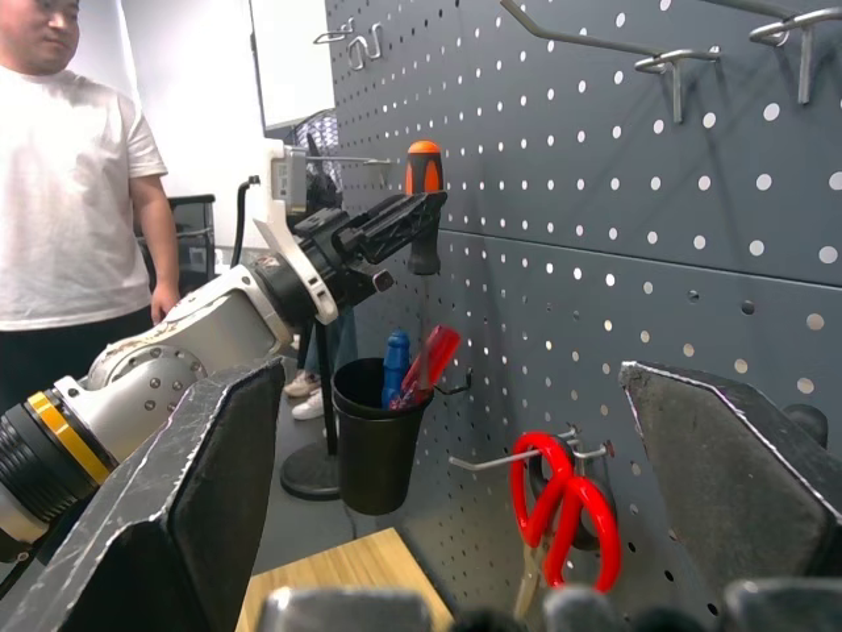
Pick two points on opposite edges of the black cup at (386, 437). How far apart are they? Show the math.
Actual size ≈ 6.3 cm
Edges: (338, 437), (417, 437)
Size in pixels = 417 - 338 = 79 px
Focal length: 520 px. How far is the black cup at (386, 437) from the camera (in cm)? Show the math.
Depth = focal length × actual size / size in pixels = 520 × 6.3 / 79 = 41.5 cm
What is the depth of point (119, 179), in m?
1.110
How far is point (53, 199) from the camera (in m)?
1.030
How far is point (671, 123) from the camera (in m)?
0.226
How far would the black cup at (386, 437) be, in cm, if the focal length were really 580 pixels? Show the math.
Depth = focal length × actual size / size in pixels = 580 × 6.3 / 79 = 46.3 cm
